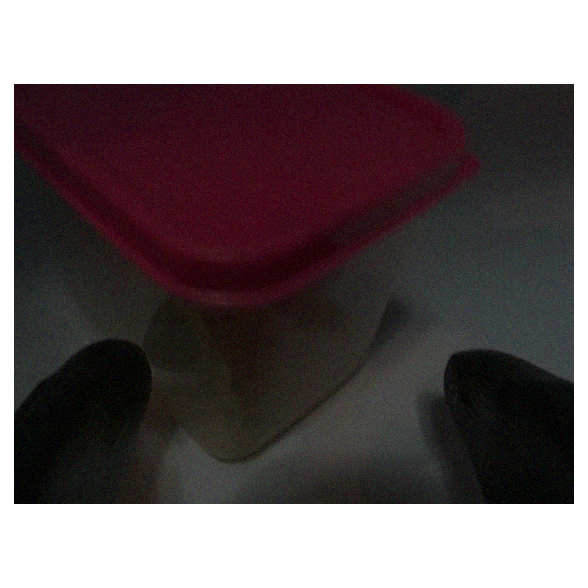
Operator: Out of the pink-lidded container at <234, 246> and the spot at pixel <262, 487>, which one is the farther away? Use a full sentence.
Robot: Of the two, the pink-lidded container at <234, 246> and the spot at pixel <262, 487>, the farther is the spot at pixel <262, 487>.
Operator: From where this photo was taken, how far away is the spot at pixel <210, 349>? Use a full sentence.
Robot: The z-distance from the camera to the spot at pixel <210, 349> is 86 millimeters.
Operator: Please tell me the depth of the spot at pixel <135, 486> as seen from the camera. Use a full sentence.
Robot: The z-distance from the camera to the spot at pixel <135, 486> is 109 millimeters.
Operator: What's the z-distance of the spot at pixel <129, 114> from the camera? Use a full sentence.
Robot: Seen from the camera, the spot at pixel <129, 114> lies at a depth of 96 millimeters.
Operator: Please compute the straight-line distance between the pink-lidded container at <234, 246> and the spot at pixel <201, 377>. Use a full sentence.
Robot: Taking depth into account, the pink-lidded container at <234, 246> and the spot at pixel <201, 377> are 36 millimeters apart.
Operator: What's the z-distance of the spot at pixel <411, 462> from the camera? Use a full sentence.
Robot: The estimated depth of the spot at pixel <411, 462> from the camera is 119 millimeters.
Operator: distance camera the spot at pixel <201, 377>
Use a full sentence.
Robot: The camera is separated from the spot at pixel <201, 377> by 95 millimeters.
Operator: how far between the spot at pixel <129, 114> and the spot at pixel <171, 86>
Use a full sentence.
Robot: From the spot at pixel <129, 114> to the spot at pixel <171, 86> it is 15 millimeters.
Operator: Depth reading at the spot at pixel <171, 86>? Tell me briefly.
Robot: The spot at pixel <171, 86> sits 106 millimeters from the camera.
